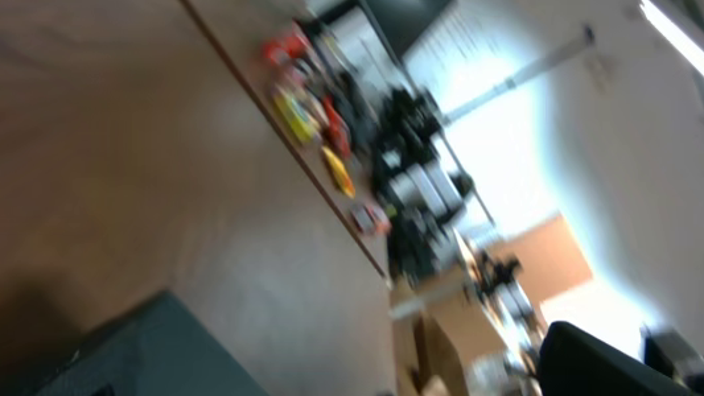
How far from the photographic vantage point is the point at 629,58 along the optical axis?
3.34 m

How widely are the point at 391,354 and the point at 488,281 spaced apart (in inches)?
62.05

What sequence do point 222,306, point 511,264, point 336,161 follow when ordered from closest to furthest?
point 222,306 < point 336,161 < point 511,264

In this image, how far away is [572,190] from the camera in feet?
11.83

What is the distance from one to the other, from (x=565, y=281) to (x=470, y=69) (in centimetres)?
194.3

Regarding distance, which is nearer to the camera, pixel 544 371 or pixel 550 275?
pixel 544 371

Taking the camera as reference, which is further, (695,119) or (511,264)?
(695,119)

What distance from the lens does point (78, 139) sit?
39.1 cm

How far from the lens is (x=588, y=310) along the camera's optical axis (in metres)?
3.72

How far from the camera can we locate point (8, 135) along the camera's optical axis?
328 mm

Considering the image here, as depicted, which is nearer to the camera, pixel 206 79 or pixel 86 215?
pixel 86 215

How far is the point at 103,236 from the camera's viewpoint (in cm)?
36.4

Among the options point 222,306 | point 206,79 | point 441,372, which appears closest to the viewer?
point 222,306

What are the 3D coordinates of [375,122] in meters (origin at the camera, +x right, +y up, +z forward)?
(0.090, 0.294, 1.665)

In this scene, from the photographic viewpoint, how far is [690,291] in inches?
143.63

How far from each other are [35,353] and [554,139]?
381.0 cm

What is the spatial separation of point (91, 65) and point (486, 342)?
10.220 ft

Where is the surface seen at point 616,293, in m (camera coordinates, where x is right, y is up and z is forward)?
(2.246, -0.816, 3.717)

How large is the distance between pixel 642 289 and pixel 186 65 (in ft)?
13.73

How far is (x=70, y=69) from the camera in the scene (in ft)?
1.40

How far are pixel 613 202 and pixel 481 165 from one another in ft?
3.64

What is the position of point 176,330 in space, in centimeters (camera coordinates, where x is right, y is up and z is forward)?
(-11.5, -8.7, 27.8)

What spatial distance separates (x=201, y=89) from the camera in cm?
66.7
